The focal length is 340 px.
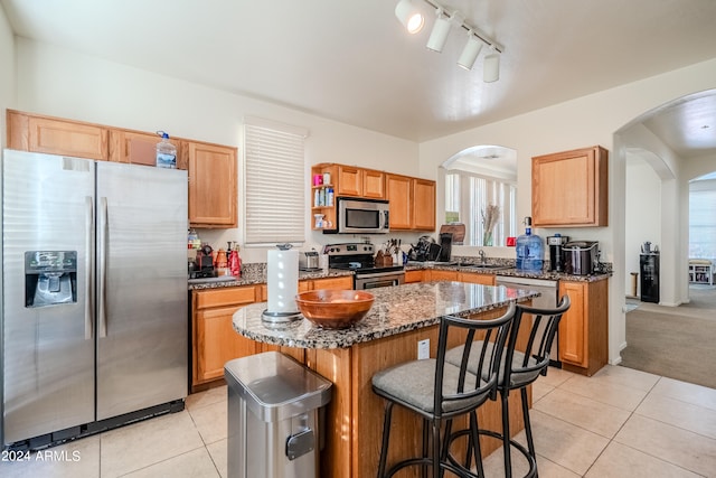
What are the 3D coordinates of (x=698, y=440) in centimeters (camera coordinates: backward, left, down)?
(-216, -218, 129)

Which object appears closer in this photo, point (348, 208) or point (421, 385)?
point (421, 385)

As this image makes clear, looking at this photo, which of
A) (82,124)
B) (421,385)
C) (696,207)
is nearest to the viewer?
(421,385)

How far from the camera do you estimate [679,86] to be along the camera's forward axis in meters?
3.02

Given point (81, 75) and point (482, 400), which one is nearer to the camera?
point (482, 400)

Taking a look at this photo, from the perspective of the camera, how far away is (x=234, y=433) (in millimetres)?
1539

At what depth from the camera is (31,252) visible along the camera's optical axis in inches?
80.8

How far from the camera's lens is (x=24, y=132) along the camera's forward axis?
2.36m

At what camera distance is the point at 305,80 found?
3.21m

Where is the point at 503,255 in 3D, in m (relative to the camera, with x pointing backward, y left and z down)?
(-4.40, -1.91, 0.22)

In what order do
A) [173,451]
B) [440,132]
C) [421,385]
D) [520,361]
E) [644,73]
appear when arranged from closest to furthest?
[421,385] < [520,361] < [173,451] < [644,73] < [440,132]

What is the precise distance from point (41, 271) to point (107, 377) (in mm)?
805

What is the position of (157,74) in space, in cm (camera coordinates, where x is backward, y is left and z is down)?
(-310, 185, -151)

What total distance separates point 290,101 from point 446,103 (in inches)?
68.8

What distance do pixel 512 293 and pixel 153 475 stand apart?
2.36 metres

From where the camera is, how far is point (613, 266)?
3.45m

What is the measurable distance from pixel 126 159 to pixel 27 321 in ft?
4.36

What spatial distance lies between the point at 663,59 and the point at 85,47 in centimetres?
476

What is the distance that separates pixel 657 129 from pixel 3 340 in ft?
23.7

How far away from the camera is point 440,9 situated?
2.12m

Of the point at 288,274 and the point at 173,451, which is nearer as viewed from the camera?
the point at 288,274

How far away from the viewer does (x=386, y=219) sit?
176 inches

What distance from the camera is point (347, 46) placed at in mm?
2623
